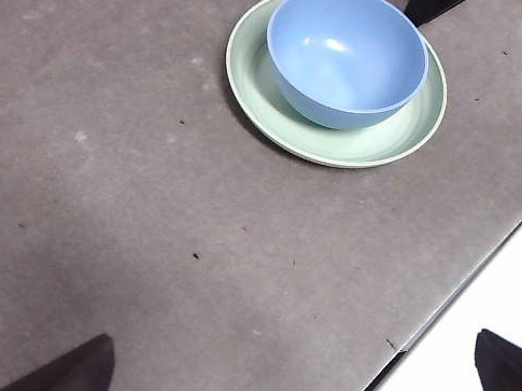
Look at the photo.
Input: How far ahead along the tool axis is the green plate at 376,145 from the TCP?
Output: approx. 0.323 meters
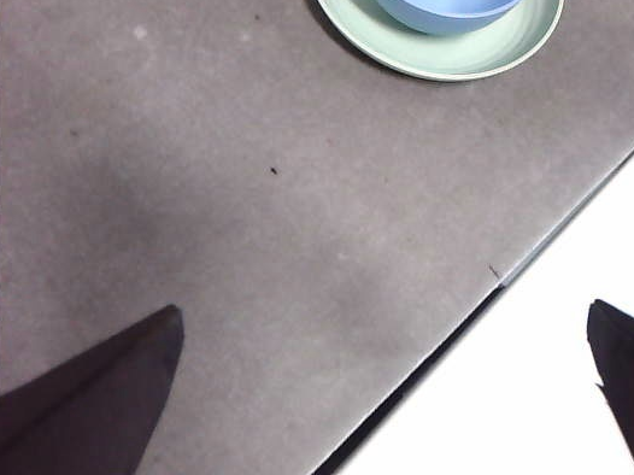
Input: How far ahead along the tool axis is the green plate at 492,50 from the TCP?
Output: approx. 0.325 meters
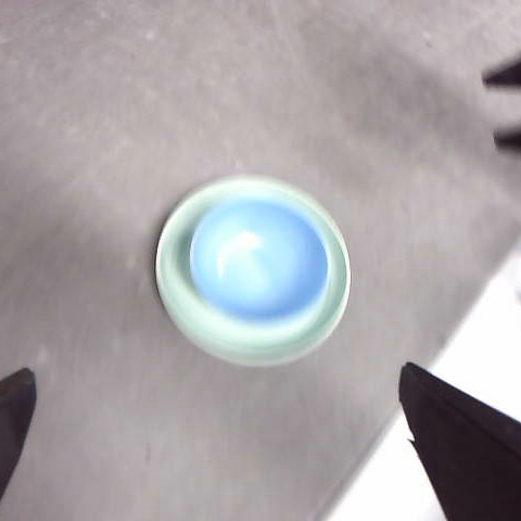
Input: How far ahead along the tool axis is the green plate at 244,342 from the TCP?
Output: approx. 0.325 meters
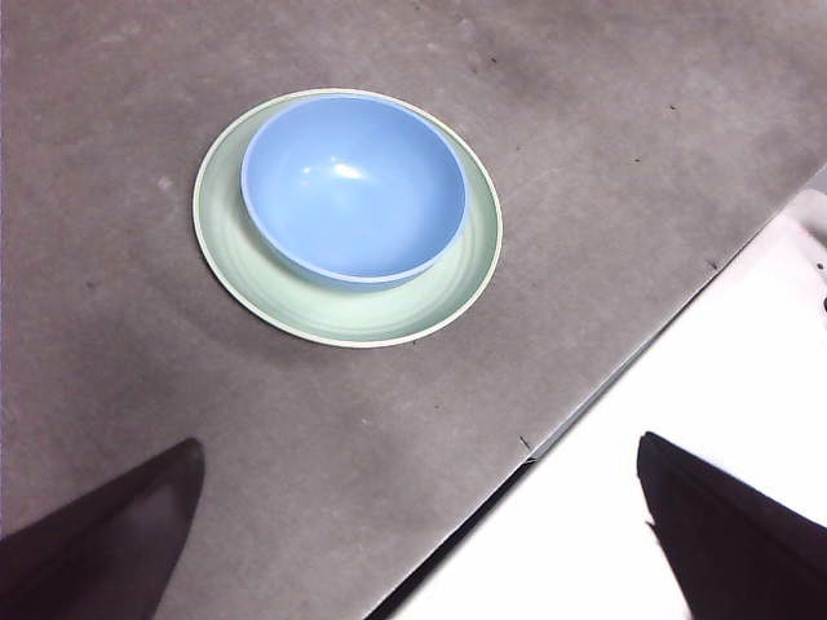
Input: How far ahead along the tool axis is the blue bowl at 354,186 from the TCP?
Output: approx. 0.312 meters
